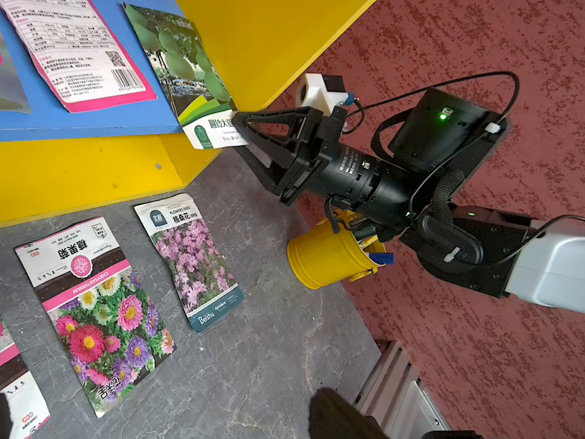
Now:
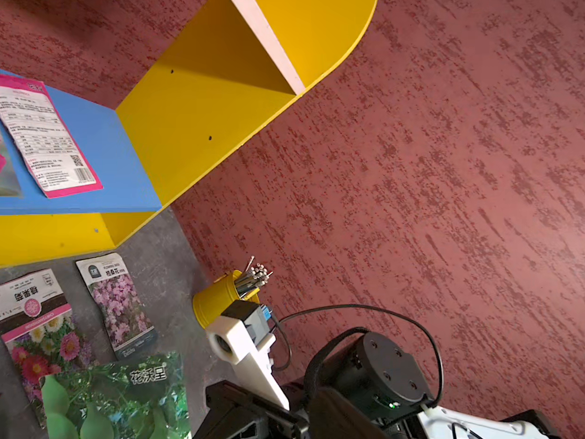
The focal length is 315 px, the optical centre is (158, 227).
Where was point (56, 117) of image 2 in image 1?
out of view
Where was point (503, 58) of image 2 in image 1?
out of view
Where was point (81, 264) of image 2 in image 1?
[141, 209]
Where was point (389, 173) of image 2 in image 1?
out of view
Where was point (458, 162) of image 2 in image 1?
out of view
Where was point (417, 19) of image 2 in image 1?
out of view
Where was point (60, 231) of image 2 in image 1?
[112, 169]
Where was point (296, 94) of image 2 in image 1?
out of view
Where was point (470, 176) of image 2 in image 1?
out of view
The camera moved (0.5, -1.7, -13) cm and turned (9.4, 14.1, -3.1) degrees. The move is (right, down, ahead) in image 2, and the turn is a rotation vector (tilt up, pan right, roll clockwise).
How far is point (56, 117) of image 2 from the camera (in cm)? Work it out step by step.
In image 1: out of view, so can't triangulate
Depth ≈ 43.5 cm
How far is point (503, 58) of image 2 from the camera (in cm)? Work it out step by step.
In image 1: out of view, so can't triangulate
Depth ≈ 54.8 cm
